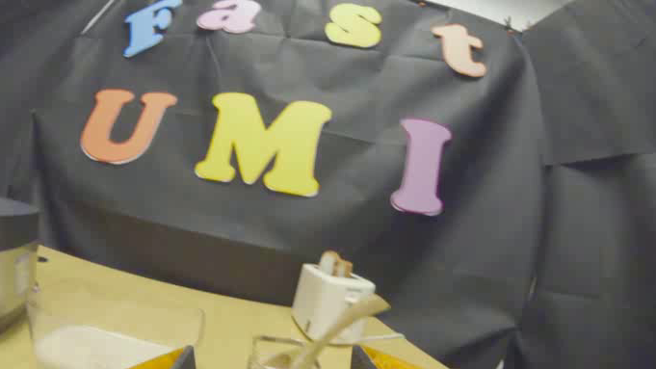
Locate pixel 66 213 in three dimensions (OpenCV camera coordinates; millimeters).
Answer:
(-855, 84, 740)

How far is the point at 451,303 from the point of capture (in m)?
0.796

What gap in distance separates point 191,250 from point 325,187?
1.423 feet

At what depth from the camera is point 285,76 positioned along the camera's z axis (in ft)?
3.080

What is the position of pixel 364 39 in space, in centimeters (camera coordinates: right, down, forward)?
(14.9, -58.5, 98.3)

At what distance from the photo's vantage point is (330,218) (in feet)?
2.751

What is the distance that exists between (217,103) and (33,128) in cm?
75.2

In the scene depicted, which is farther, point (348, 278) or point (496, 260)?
point (496, 260)

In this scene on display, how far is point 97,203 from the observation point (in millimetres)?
760

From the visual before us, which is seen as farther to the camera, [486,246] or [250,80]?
[250,80]

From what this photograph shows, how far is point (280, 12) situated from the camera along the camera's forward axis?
3.300 feet

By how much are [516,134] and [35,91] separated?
1.746 meters

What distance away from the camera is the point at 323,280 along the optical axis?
59.7cm

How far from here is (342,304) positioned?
22.75 inches

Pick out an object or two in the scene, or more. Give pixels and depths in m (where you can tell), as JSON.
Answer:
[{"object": "wooden spoon", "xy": [332, 328], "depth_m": 0.300}, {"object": "clear container", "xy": [112, 332]}]

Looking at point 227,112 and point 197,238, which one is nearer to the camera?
point 197,238

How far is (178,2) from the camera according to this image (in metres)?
1.000

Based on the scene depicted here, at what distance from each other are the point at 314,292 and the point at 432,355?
0.482 metres
